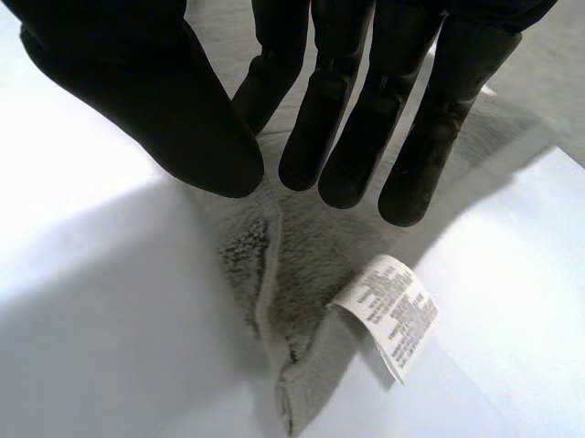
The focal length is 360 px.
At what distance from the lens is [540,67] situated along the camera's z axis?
53.3cm

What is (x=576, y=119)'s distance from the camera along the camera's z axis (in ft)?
1.739

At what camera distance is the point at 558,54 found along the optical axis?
20.27 inches

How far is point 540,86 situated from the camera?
1.773 feet

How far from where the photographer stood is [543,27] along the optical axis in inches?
20.24

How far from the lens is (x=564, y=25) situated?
50.0cm

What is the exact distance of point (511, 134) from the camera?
19.39 inches
